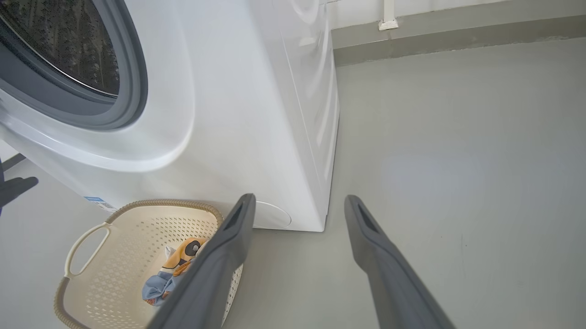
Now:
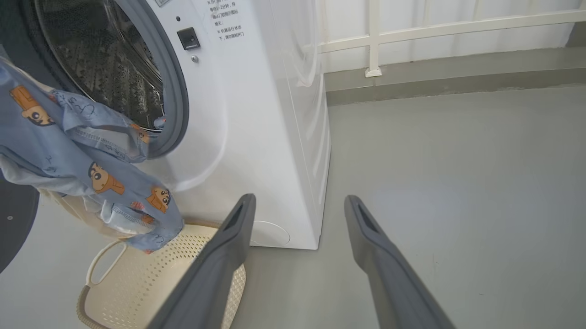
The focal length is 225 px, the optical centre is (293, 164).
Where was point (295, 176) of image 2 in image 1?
[292, 147]
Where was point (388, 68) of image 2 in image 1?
[406, 19]
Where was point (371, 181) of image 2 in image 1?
[386, 151]
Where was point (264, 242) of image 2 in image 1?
[263, 224]
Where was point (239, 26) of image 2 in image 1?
out of view
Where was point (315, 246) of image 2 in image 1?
[320, 228]
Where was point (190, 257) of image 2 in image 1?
[183, 240]
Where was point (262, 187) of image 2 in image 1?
[251, 163]
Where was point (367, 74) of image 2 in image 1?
[381, 26]
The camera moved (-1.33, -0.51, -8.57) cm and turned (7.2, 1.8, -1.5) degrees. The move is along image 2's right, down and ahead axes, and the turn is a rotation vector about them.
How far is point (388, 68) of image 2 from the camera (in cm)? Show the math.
In image 1: (406, 19)
Lens distortion: small
With the camera's turn undone = (406, 19) rotated by (-7.2, -1.8, 1.5) degrees = (393, 61)
Disparity in y = 61 - 68 = -7 px, too small to triangulate
Estimated depth ≈ 104.7 cm
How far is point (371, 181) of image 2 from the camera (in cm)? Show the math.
In image 1: (386, 151)
Lens distortion: small
With the camera's turn undone = (386, 151) rotated by (-7.2, -1.8, 1.5) degrees = (378, 182)
Disparity in x = 378 - 371 = 7 px, too small to triangulate
Estimated depth ≈ 63.5 cm
